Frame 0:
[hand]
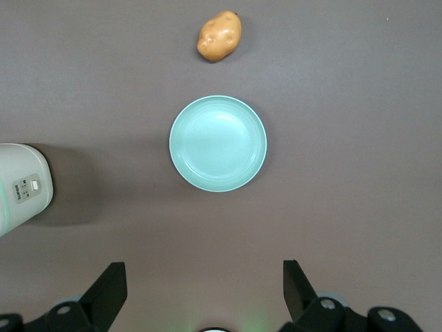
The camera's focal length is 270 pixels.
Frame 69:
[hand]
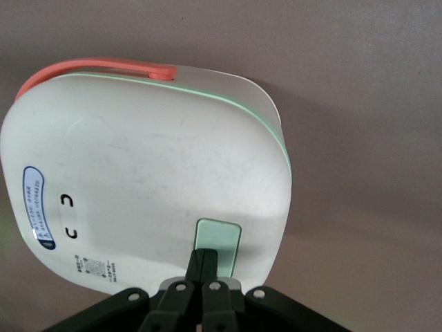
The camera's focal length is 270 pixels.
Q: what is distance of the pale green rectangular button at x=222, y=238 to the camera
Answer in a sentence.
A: The distance between the lens and the pale green rectangular button at x=222, y=238 is 6.2 inches.
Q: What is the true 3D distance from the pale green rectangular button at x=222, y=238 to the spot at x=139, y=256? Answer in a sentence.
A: A straight line from the pale green rectangular button at x=222, y=238 to the spot at x=139, y=256 would be 2.3 inches long.
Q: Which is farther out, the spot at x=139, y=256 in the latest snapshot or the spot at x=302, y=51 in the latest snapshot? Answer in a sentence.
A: Depth comparison of the spot at x=139, y=256 in the latest snapshot and the spot at x=302, y=51 in the latest snapshot: the farther is the spot at x=302, y=51 in the latest snapshot.
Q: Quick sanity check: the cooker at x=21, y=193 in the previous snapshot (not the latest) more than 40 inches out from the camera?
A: No
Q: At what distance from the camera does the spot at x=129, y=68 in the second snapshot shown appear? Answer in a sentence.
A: The depth of the spot at x=129, y=68 in the second snapshot shown is 6.9 inches.
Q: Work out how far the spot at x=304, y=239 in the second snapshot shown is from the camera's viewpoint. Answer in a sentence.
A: The distance from the camera to the spot at x=304, y=239 in the second snapshot shown comes out to 14.2 inches.
